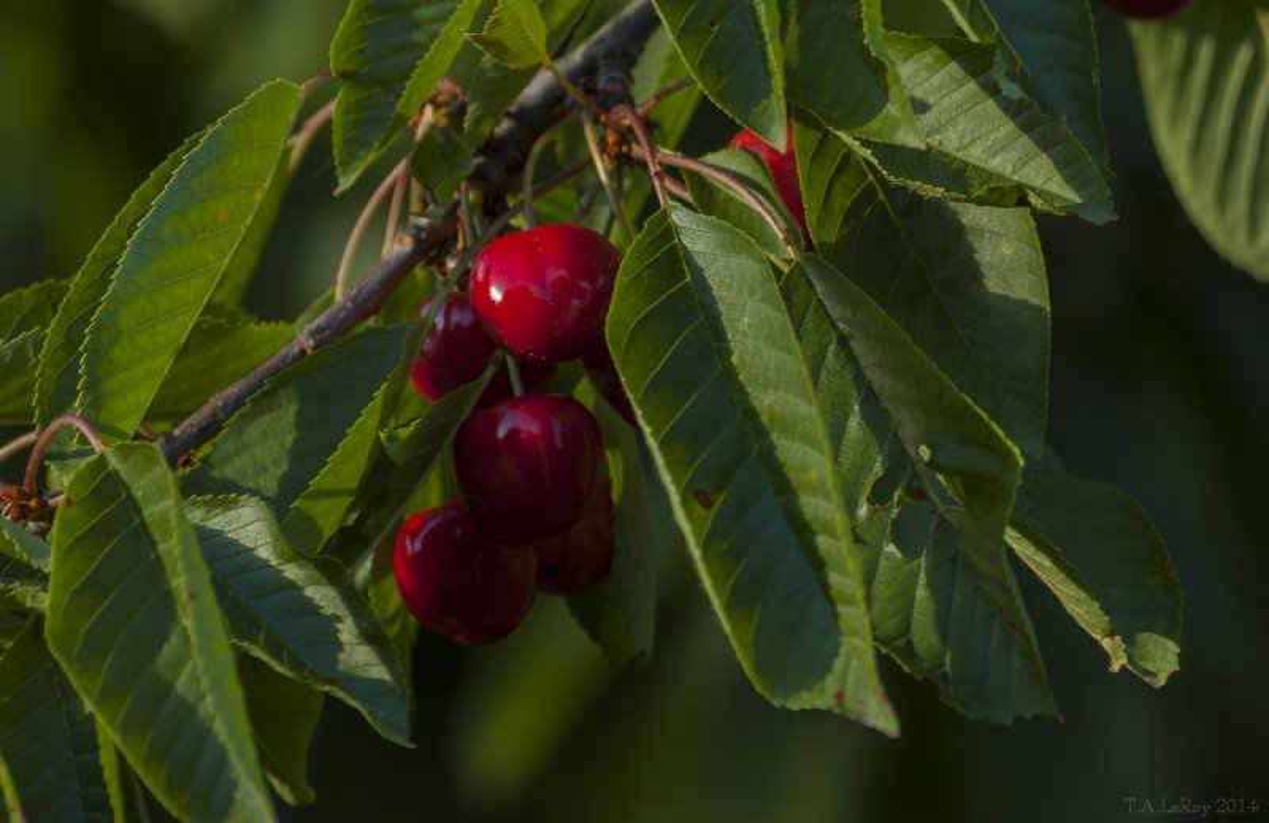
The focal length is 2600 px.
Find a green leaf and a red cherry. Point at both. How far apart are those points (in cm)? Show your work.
Green leaf: at (746, 460), depth ≈ 36.9 cm
Red cherry: at (544, 290), depth ≈ 40.6 cm
Difference in the image plane ≈ 4.0 cm
Depth difference = 40.6 − 36.9 = 3.7 cm
Distance = √(difference in the image plane² + depth difference²) = √(4.0² + 3.7²) = 5.4 cm
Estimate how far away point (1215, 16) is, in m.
0.535
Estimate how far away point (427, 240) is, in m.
0.456
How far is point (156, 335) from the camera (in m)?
0.414
